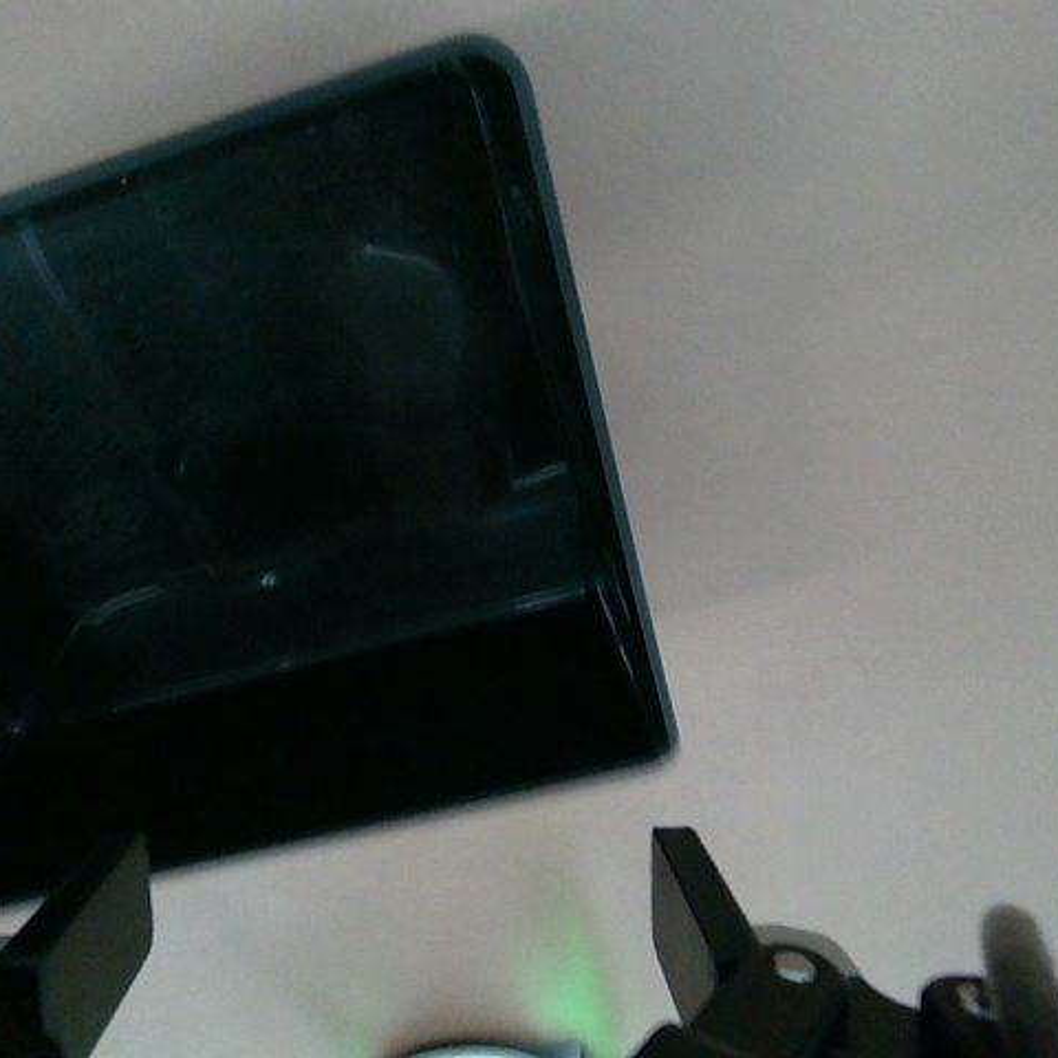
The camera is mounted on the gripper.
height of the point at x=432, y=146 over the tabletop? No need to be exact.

approx. 0cm

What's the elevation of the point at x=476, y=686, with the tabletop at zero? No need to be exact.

approx. 4cm

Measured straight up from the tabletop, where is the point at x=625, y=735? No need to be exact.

approx. 8cm

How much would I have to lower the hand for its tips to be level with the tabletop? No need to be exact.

approx. 20cm

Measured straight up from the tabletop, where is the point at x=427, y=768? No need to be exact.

approx. 8cm

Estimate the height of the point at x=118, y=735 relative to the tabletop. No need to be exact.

approx. 2cm

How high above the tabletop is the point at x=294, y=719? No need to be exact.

approx. 4cm

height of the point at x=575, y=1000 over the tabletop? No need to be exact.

approx. 0cm

